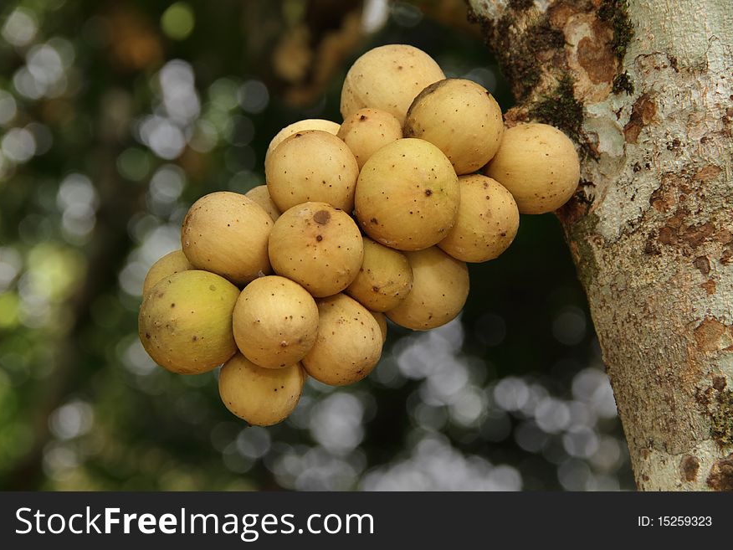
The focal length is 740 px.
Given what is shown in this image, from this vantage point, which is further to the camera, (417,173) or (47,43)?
(47,43)

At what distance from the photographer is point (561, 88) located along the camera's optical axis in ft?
7.49

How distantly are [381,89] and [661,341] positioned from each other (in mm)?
1139

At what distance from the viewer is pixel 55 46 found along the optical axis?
9.42 metres

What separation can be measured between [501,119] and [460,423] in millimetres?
9117

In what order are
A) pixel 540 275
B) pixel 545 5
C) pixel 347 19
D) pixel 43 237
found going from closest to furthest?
pixel 545 5 → pixel 347 19 → pixel 540 275 → pixel 43 237

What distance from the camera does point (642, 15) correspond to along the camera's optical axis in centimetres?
210

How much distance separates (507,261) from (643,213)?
600cm

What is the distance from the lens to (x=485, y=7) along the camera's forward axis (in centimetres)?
239

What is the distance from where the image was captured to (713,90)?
2000 millimetres

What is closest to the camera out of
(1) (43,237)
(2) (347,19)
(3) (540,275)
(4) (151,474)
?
(2) (347,19)

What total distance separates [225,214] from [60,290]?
12.1 metres

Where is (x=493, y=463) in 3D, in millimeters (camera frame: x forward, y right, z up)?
(10361, 1768, -2625)

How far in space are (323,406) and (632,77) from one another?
12.7 m

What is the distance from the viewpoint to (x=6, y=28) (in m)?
8.77

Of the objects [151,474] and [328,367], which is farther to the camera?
[151,474]

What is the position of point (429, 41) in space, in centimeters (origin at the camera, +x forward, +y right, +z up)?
(815, 69, 256)

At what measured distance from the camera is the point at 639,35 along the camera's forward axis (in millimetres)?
2118

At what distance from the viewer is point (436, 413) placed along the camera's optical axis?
36.6 feet

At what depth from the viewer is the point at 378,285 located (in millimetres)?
2084

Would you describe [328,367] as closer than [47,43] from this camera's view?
Yes

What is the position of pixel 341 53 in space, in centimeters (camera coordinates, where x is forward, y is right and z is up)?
(587, -20, 175)

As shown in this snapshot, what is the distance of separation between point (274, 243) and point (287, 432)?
1393 centimetres
